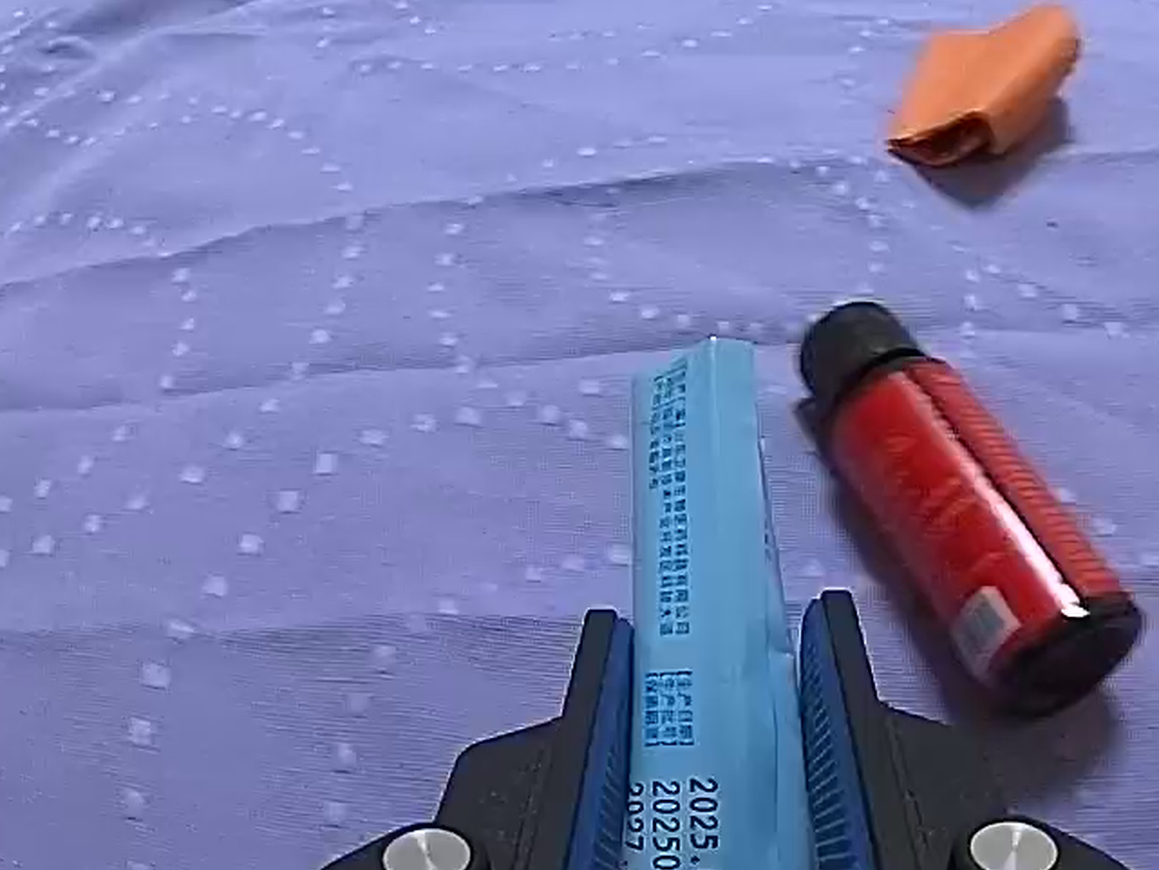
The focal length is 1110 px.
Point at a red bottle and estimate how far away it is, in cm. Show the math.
Position in the image: (964, 512)
Opposite edges: (887, 552), (1024, 454)
Span in pixels = sqrt((1024 - 887)**2 + (552 - 454)**2) = 168 px
Actual span ~ 2.4 cm
Distance from the camera = focal length * actual span / span in pixels = 1110 * 2.4 / 168 = 15.9 cm
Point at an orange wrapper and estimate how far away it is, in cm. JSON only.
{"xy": [982, 82], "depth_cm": 23.4}
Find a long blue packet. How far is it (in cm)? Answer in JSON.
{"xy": [702, 548], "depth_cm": 12.1}
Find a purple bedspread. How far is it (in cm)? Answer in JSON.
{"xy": [69, 331], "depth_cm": 19.4}
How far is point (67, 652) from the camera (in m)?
0.15
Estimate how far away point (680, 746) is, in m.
0.10
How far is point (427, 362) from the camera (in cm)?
19.2
